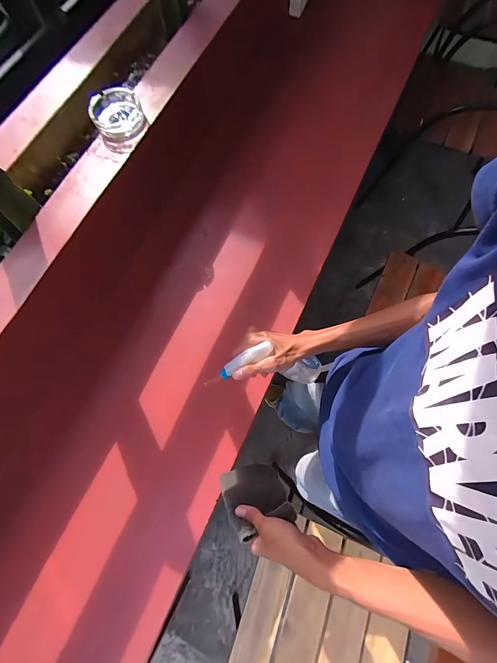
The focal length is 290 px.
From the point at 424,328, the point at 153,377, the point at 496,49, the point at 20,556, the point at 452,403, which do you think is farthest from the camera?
the point at 496,49

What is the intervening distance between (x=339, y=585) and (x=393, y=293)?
853 millimetres

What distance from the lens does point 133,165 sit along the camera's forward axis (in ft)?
2.351

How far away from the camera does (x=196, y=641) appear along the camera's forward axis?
111.1 centimetres

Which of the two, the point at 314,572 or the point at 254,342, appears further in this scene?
the point at 254,342

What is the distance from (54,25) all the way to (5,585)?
133.6 centimetres

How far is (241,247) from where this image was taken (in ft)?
2.504

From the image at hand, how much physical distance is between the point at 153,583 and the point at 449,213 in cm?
193.4

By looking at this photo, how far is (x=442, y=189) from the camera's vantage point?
4.785ft

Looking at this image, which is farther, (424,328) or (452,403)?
(424,328)

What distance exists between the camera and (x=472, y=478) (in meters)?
0.177

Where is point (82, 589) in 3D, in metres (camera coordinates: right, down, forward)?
(-0.325, 0.504, 0.567)

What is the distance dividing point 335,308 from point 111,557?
121.6 cm

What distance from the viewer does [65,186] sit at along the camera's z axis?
1.925 ft

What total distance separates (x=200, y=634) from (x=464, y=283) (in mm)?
1533

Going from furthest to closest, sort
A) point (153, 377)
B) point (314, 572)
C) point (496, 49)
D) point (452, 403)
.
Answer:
point (496, 49) > point (153, 377) > point (314, 572) > point (452, 403)

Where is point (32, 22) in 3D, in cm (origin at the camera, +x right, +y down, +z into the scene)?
(-29.2, -41.8, 38.8)

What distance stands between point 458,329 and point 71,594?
80.5 centimetres

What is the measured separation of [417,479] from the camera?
0.759 ft

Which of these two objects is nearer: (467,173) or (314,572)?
(314,572)

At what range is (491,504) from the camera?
16.4 cm

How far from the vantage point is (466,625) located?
10.58 inches

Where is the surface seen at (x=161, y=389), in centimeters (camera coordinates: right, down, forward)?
(-20.9, 13.8, 69.2)
